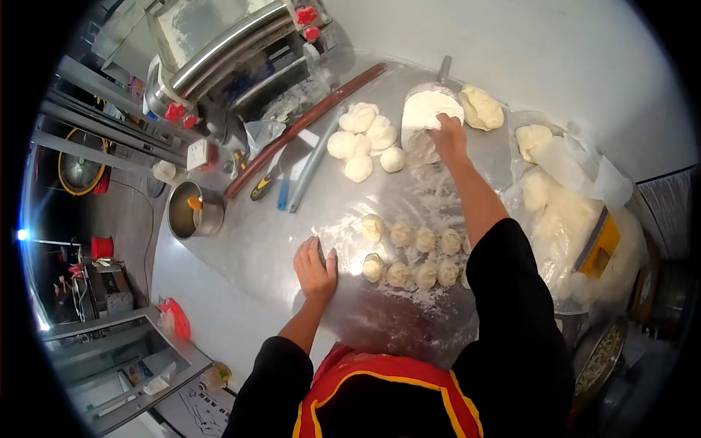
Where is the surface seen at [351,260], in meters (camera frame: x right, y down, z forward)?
(-0.029, 0.087, 0.512)

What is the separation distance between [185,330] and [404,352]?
1917 millimetres

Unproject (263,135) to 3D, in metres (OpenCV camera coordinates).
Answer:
(-0.273, -0.234, 0.530)

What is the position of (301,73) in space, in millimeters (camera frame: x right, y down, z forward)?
(-195, -456, 559)

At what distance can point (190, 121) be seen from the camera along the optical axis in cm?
28.0

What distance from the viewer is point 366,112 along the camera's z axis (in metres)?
0.486

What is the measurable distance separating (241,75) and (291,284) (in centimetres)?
53.5

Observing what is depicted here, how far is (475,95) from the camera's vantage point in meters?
0.457

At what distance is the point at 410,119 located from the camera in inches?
18.20

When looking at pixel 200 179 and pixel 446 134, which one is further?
pixel 200 179

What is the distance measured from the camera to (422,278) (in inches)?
18.42

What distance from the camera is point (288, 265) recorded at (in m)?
0.520

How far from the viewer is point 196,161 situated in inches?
19.43

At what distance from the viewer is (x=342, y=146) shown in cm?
48.7

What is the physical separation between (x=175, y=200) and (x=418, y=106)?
687 millimetres

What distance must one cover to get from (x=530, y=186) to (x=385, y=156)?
15.33 inches

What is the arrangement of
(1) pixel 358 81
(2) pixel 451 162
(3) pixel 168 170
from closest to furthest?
(2) pixel 451 162 → (1) pixel 358 81 → (3) pixel 168 170

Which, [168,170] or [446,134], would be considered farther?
[168,170]

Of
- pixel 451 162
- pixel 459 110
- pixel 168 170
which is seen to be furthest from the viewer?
pixel 168 170

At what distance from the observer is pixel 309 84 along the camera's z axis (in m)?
0.545

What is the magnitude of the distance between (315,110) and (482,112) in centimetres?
42.4

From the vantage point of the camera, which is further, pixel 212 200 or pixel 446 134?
pixel 212 200

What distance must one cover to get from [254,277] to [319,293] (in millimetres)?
208
